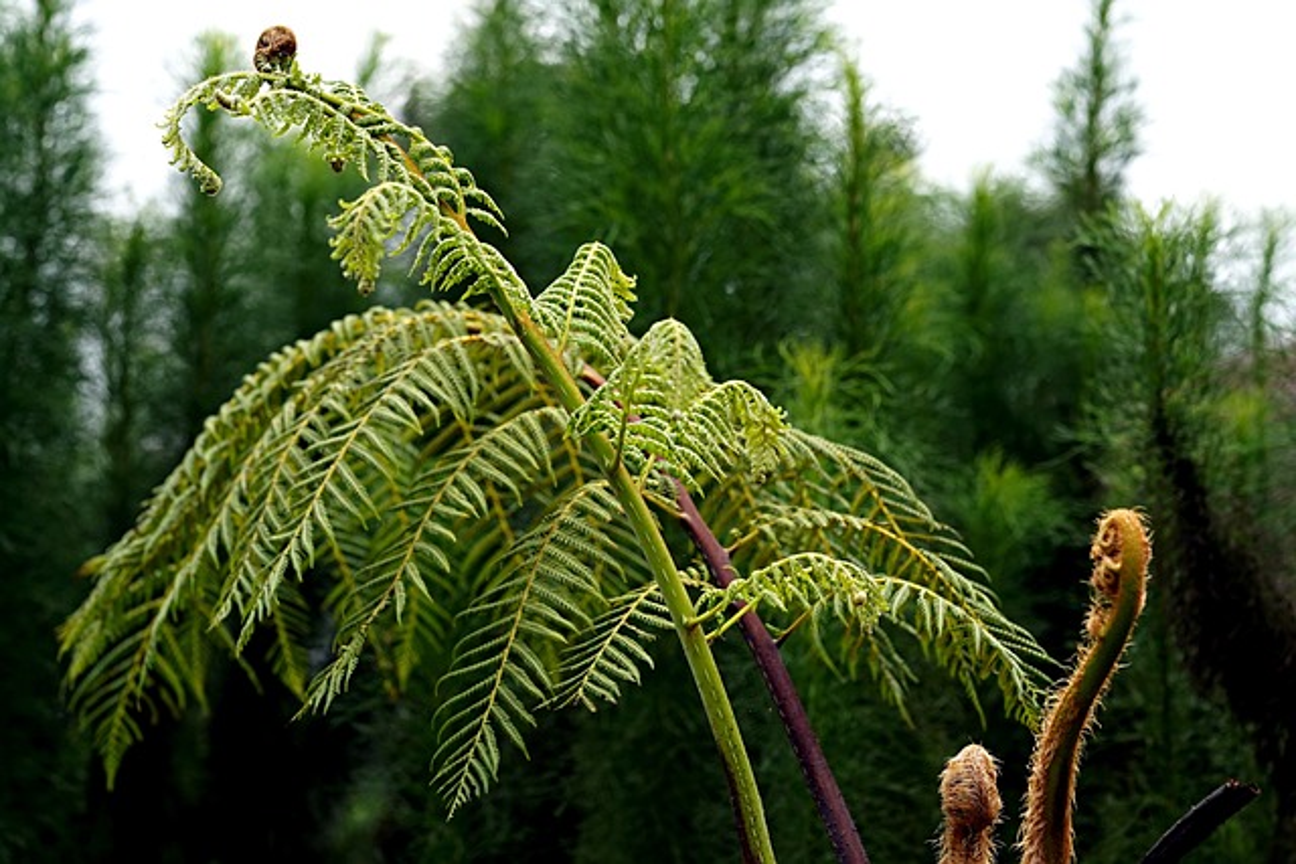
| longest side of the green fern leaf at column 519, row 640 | 0.40 meters. |
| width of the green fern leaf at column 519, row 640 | 0.11 meters. |
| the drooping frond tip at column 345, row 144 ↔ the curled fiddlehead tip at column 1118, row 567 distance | 0.88 meters. |
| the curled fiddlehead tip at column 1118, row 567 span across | 0.05 meters. |
